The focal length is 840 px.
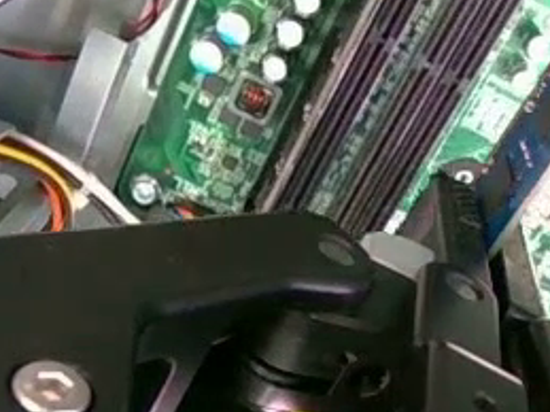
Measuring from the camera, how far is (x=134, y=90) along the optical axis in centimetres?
23.1

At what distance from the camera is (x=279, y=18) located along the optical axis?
20.5 centimetres

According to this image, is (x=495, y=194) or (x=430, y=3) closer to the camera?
(x=495, y=194)

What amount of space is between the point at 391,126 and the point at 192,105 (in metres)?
0.051

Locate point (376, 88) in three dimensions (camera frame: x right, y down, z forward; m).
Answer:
(0.025, -0.029, 0.209)

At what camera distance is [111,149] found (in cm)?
23.6

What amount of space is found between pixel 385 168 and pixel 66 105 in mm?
84

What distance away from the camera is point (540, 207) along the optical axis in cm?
21.9

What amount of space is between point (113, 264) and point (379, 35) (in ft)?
0.410

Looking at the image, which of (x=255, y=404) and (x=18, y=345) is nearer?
(x=18, y=345)

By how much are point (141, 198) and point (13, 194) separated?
3.2 centimetres

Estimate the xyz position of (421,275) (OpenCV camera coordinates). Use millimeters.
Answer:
(22, 10, 126)

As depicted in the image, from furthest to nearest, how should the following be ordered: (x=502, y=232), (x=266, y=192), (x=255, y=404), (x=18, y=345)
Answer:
1. (x=266, y=192)
2. (x=502, y=232)
3. (x=255, y=404)
4. (x=18, y=345)

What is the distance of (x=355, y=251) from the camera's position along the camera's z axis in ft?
0.384

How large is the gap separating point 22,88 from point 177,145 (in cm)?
4.7

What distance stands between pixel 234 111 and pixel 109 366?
139mm

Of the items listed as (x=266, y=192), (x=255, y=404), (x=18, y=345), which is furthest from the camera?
(x=266, y=192)

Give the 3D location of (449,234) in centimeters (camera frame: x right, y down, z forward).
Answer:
(3.0, 0.5, 14.2)

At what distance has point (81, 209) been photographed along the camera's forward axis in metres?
0.239

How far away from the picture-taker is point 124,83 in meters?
0.232

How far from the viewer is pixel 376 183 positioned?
0.221 metres

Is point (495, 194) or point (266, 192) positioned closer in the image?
point (495, 194)

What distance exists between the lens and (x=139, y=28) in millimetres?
224
